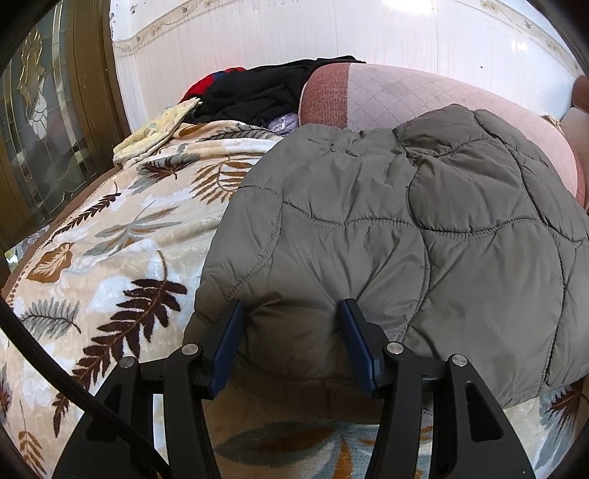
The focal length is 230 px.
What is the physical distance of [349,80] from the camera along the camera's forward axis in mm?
345

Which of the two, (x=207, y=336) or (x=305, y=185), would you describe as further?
(x=305, y=185)

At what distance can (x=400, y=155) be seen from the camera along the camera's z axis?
173 millimetres

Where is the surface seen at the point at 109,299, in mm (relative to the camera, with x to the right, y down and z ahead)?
(-177, 52, 162)

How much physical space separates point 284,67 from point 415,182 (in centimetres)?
56.3

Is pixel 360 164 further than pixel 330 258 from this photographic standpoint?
Yes

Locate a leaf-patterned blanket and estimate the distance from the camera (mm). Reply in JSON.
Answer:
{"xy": [110, 236], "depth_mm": 265}

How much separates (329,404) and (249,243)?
0.10 meters

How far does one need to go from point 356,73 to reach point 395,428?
50.8cm

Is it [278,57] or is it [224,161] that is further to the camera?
[278,57]

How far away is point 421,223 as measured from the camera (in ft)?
0.40

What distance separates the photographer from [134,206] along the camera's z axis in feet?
1.05

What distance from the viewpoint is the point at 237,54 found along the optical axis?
53.7 centimetres

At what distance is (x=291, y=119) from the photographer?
17.73 inches

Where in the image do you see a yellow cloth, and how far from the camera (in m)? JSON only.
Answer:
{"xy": [158, 129], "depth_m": 0.500}

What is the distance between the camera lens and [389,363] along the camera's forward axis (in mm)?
67

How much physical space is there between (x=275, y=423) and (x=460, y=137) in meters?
0.26

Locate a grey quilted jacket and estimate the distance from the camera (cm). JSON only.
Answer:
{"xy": [368, 206], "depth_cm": 13.6}

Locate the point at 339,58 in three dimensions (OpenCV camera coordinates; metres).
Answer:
(0.128, -0.517, 0.457)

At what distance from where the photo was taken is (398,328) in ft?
0.32
